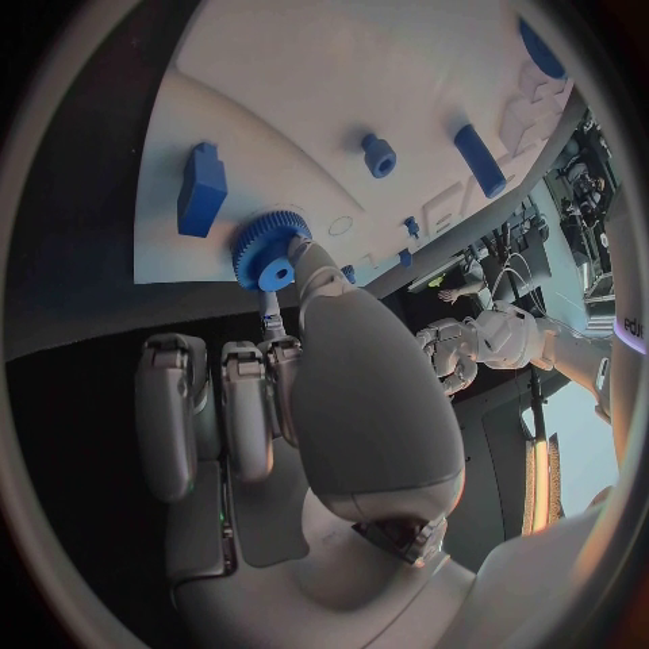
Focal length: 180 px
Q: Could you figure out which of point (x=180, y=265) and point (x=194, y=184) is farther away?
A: point (x=180, y=265)
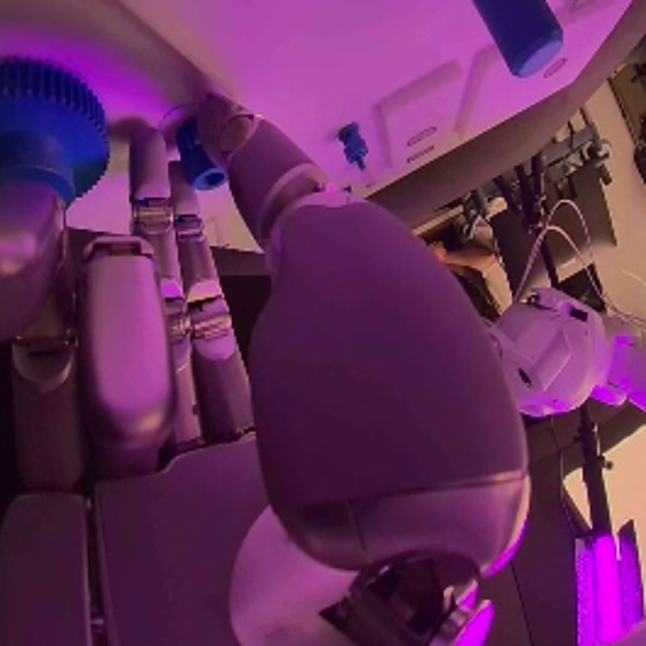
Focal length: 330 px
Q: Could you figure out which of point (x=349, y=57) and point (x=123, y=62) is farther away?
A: point (x=349, y=57)
